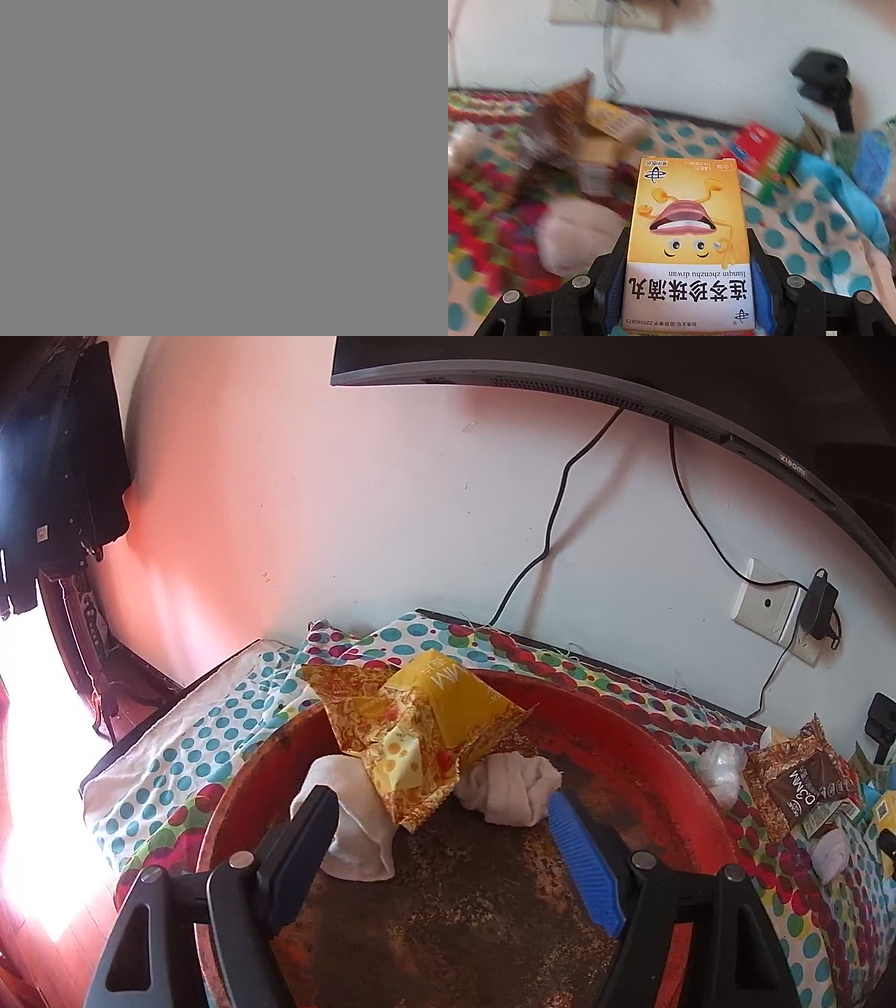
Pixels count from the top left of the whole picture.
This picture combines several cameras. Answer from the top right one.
Determine whether the yellow box @ (688, 244) is narrower than 2 cm. (yes/no)

No

